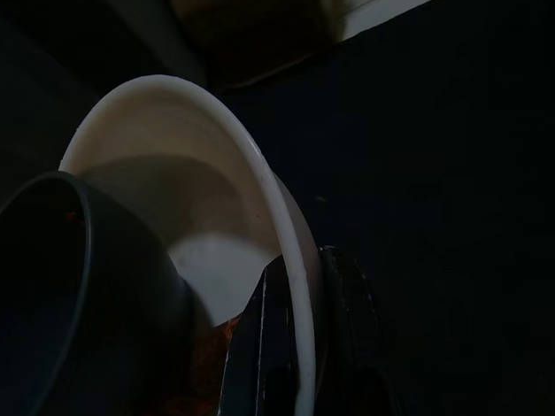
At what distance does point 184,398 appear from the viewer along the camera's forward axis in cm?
11.0

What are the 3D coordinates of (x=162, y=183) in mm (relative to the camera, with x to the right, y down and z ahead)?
(-46, -10, 142)

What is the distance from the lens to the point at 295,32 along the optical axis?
3.022 feet

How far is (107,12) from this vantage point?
811 mm

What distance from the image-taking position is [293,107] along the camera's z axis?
0.935 meters

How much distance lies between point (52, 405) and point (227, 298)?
63mm

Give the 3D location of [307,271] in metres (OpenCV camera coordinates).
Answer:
(0.006, 0.013, 0.074)

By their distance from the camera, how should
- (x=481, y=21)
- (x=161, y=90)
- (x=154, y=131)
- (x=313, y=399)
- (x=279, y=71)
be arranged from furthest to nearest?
(x=279, y=71), (x=481, y=21), (x=154, y=131), (x=161, y=90), (x=313, y=399)

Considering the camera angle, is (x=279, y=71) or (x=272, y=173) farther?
(x=279, y=71)

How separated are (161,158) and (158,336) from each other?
2.50 inches

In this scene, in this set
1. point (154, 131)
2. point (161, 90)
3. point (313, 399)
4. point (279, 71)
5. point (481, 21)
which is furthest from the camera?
point (279, 71)

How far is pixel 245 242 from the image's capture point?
5.07 inches

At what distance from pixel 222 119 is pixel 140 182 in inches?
2.89

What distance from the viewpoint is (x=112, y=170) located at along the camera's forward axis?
0.455 feet

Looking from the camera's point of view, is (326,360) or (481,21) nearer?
(326,360)

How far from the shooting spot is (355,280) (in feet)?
0.270

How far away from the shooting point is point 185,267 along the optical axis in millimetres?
145

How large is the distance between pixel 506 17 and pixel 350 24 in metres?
0.359

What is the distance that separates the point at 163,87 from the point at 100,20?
89.5 centimetres

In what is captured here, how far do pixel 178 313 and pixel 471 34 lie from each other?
3.062 feet

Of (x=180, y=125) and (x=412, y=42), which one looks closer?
(x=180, y=125)

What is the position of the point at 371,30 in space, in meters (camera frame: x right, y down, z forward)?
(0.239, -0.453, 0.915)

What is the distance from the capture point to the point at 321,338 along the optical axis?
2.96 inches
